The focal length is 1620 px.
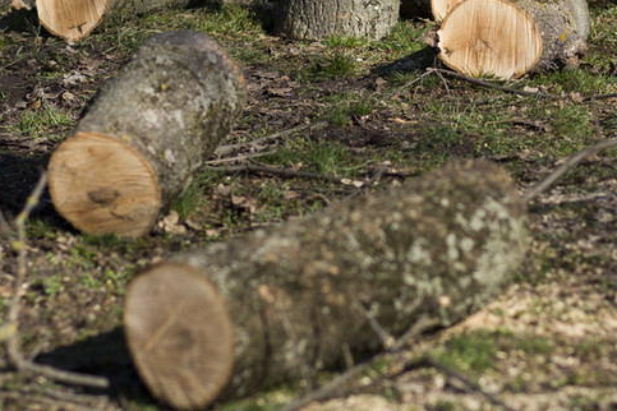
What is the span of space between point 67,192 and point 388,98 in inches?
168

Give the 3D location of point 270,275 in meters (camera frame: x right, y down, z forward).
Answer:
(-0.15, 0.27, 6.19)

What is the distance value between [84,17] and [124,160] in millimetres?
6098

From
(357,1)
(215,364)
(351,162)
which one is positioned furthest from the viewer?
(357,1)

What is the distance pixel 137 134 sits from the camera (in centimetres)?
820

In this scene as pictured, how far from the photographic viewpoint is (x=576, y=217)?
896 centimetres

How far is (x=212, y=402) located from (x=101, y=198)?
2.57 m

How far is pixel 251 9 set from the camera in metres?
15.5

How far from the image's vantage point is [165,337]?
6.04 m

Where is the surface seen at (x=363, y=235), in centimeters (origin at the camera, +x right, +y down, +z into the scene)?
(22, 12, 661)

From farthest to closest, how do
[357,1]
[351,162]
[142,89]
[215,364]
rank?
[357,1] → [351,162] → [142,89] → [215,364]

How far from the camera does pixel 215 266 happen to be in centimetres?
606

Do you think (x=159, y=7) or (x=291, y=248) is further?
(x=159, y=7)

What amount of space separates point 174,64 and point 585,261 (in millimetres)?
2461

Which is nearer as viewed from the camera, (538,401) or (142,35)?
(538,401)

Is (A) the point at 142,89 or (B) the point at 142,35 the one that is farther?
(B) the point at 142,35

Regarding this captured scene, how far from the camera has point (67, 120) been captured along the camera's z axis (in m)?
11.4

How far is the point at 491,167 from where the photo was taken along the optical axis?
24.7 ft

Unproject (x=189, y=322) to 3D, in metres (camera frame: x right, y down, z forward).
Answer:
(-0.44, 0.43, 5.98)

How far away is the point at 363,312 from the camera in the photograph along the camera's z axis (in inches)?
254

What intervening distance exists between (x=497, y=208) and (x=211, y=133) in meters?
2.31

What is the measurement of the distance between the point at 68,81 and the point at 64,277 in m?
4.66

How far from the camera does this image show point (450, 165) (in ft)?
25.1
